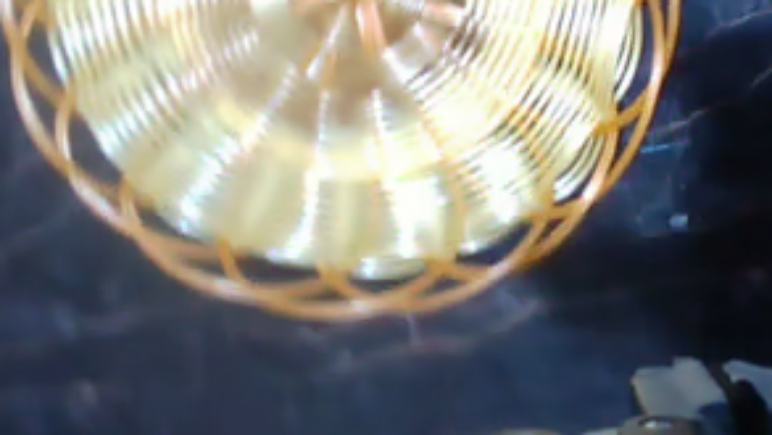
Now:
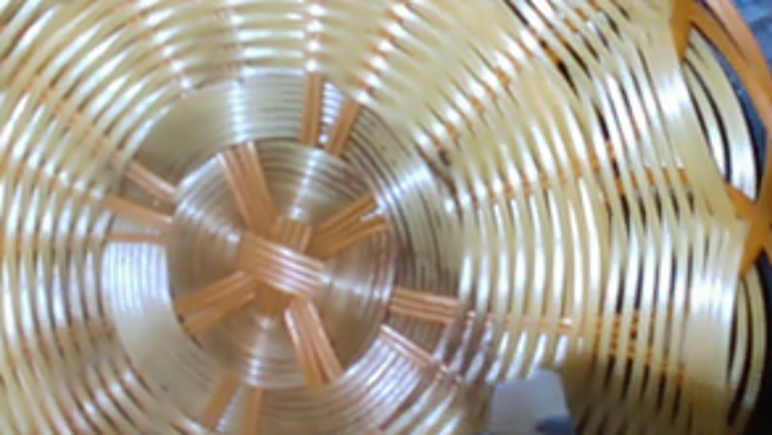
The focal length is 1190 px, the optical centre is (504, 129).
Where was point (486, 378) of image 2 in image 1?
[475, 58]
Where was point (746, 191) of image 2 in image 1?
out of view
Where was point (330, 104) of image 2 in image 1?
out of view
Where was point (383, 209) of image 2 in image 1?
out of view
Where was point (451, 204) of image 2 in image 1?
out of view
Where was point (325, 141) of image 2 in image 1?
out of view
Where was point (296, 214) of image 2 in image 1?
out of view
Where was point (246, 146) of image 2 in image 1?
out of view
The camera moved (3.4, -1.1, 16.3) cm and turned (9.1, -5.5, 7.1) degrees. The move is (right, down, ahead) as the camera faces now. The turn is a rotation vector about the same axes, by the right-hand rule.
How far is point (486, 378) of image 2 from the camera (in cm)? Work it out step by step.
Match in image 1: (475, 58)
Lens distortion: small
Without the rotation = (475, 58) rotated by (-9.1, 5.5, -7.1) degrees = (593, 244)
Shift in y = 244 − 378 = -134 px
Pixels from centre = 244 − 129 = 115 px
Depth = (focal length × move down − pixels from centre × move ahead) ÷ shift = (1190 × (-1.1) − 115 × 16.3) ÷ (-134) = (-1309 − 1874.5) ÷ (-134) = -3183.5 ÷ (-134) = 23.8 cm
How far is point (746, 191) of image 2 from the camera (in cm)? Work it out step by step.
Match in image 1: out of view, so can't triangulate
Estimated depth ≈ 21.2 cm
